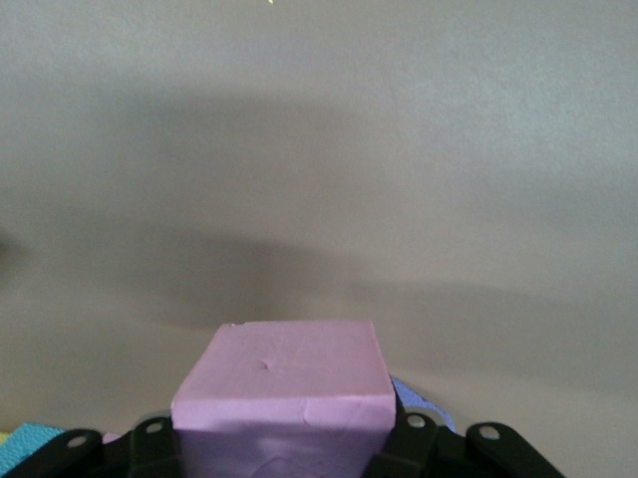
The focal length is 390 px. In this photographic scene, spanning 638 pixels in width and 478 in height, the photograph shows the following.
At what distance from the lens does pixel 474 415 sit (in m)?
0.284

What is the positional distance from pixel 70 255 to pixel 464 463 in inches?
10.81

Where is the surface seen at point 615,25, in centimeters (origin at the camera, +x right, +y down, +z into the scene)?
(15.3, -11.2, 19.9)

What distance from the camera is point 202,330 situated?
27.8 cm

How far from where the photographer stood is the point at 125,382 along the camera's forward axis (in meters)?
0.299

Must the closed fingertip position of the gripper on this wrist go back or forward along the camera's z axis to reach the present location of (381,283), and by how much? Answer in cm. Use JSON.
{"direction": "forward", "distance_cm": 9.2}

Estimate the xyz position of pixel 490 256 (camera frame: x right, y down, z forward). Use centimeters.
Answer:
(10.8, 1.0, 24.4)

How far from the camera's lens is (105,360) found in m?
0.294

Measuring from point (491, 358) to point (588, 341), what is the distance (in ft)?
0.209

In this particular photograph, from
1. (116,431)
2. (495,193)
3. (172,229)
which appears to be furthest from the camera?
(116,431)

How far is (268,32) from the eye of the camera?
21.3 centimetres

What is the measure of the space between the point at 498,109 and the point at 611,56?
0.199 ft

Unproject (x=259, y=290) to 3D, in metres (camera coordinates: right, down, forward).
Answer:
(-0.042, 0.034, 0.264)

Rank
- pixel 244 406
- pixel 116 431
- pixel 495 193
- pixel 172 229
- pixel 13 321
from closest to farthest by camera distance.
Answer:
pixel 244 406 < pixel 495 193 < pixel 172 229 < pixel 13 321 < pixel 116 431

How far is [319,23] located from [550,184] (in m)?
0.163

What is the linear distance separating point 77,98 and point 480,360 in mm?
314

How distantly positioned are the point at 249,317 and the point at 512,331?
0.181 m

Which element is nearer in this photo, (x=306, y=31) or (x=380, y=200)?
(x=306, y=31)

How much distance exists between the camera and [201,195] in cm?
24.6

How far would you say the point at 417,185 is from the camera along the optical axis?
23.4 cm

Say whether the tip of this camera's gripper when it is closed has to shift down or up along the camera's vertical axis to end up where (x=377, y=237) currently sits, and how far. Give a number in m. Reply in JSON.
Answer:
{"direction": "up", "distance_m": 0.062}

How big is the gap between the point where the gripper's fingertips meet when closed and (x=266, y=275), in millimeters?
106

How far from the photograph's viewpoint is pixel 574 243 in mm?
237

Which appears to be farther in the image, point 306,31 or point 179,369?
point 179,369

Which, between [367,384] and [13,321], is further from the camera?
[13,321]

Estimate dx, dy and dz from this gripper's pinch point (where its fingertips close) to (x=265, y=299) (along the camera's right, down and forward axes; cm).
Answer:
(-2.7, -1.9, 10.2)

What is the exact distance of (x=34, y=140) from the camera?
24.3 cm
